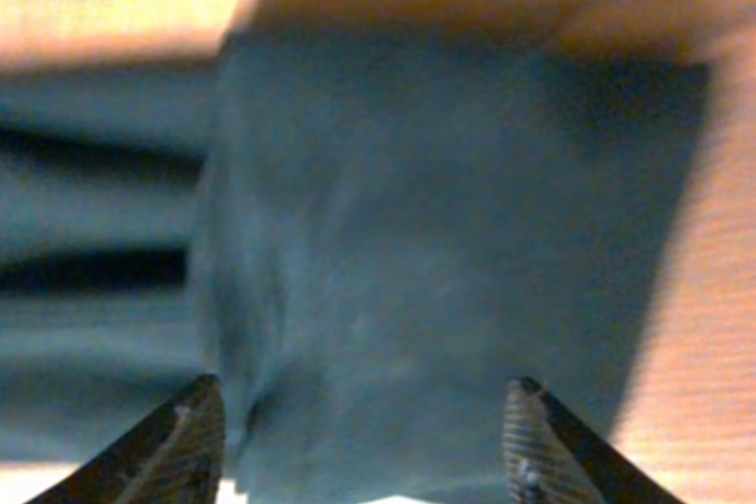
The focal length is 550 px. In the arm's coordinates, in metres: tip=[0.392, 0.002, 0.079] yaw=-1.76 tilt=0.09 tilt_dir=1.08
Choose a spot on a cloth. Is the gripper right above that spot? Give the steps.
Cloth: pixel (343, 219)
Spot straight below the gripper: (392, 221)
Gap right in the picture ≈ -0.016 m
Gap up in the picture ≈ 0.000 m
Picture right, in the arm's axes = (cos(yaw), sin(yaw)) = (cos(-1.76), sin(-1.76)) = (-0.188, -0.982)
Picture up, in the arm's axes = (-sin(yaw), cos(yaw)) = (0.982, -0.188)
Move = gap right · picture right + gap up · picture up = -0.016 · (-0.188, -0.982) + 0.000 · (0.982, -0.188) = (0.003, 0.016) m
New position = tip + move = (0.392, 0.002) + (0.003, 0.016) = (0.395, 0.018) m
Length of the move = √(0.003² + 0.016²) = 0.016 m
Lined up (within 0.02 m)? 0.016 < 0.02, so yes
